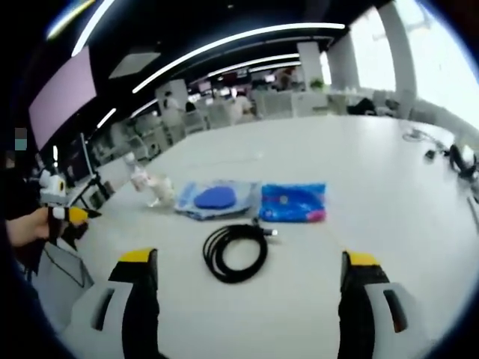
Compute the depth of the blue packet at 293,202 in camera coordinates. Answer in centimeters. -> Around 30 cm.
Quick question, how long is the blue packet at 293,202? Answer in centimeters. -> Around 13 cm.
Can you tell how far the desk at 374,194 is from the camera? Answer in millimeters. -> Around 265 mm.
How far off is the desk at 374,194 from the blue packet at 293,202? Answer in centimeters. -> Around 19 cm.
